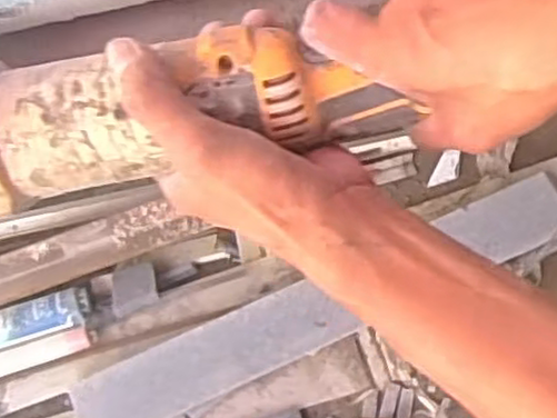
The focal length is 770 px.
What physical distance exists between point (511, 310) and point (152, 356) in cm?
84.5

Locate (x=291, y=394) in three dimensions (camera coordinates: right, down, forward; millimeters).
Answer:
(20, 270, 1118)

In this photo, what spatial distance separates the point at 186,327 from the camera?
1133 millimetres

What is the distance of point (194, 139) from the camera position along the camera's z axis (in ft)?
1.132

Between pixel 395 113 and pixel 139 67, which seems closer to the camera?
pixel 139 67

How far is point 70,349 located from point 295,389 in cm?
33.2

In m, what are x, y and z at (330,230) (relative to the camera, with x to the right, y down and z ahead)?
(0.024, 0.010, 0.348)

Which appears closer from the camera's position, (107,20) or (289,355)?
(107,20)

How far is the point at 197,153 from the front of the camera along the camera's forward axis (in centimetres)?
34.5

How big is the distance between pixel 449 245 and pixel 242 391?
818 mm

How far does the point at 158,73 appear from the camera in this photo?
35.3 centimetres

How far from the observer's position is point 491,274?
0.340 meters

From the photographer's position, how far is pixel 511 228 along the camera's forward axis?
1.202m

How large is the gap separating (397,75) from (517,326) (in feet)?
0.410

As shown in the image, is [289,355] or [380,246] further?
[289,355]

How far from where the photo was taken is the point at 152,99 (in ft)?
1.140

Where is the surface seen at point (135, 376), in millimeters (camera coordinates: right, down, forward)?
(-201, 235, 1089)

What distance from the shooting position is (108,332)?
114.0cm

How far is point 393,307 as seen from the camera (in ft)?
1.107

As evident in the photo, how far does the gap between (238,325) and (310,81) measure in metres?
0.791

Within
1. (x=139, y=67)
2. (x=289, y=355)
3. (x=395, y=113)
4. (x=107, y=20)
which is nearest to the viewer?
(x=139, y=67)

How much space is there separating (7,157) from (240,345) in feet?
2.531

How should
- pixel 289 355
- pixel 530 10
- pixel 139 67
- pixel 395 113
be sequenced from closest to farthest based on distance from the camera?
pixel 530 10 < pixel 139 67 < pixel 395 113 < pixel 289 355
